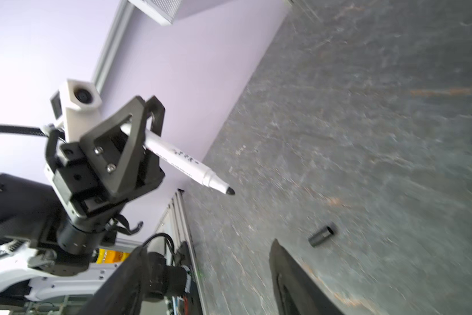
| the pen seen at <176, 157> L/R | left |
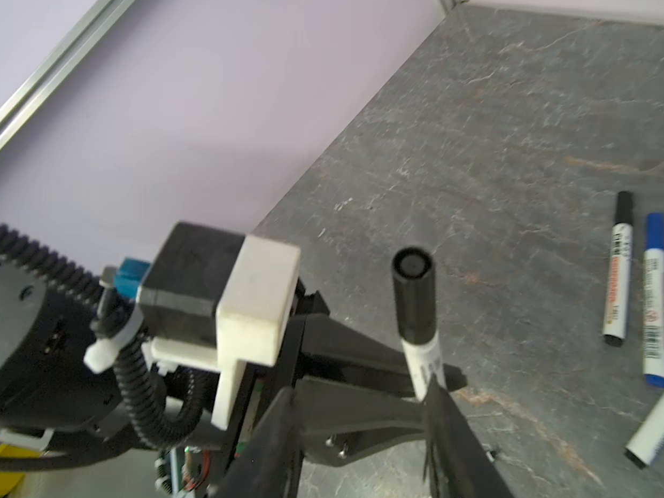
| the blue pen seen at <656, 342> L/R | right |
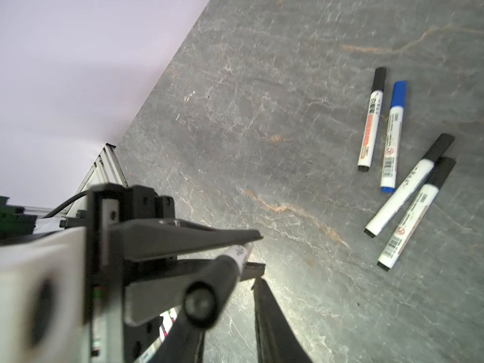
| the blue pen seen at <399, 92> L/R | right |
